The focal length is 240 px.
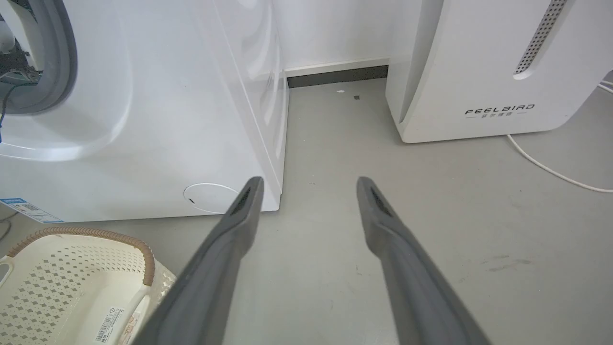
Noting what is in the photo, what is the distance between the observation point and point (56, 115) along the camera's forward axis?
324mm

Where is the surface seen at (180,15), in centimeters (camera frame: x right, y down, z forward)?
(-11.5, -14.3, 21.3)

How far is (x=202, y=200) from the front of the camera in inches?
18.14

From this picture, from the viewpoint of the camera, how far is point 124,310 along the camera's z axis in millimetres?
421

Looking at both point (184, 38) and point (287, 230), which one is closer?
point (184, 38)

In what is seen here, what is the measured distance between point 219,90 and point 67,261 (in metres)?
0.464

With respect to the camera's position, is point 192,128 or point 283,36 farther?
point 283,36

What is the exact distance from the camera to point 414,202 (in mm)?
502

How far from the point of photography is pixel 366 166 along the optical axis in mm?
583

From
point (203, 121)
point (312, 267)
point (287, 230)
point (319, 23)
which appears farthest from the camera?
point (319, 23)

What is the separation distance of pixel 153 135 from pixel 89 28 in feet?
0.448

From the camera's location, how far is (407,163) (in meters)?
0.571

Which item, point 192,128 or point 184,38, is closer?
point 184,38

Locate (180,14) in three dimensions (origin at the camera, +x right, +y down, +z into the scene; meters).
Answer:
(-0.114, -0.144, 0.211)

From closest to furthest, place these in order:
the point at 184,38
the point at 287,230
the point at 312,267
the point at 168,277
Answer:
the point at 184,38 → the point at 168,277 → the point at 312,267 → the point at 287,230

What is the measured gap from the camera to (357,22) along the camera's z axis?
26.73 inches

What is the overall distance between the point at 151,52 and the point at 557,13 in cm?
57.7

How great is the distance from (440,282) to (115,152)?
0.439 meters

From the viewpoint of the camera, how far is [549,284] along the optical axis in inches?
14.52

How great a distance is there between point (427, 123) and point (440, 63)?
15.4cm

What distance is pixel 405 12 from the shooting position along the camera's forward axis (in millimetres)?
458

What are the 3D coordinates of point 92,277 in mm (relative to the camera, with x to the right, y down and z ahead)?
(-434, 219, 462)

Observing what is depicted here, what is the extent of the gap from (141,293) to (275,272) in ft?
0.716
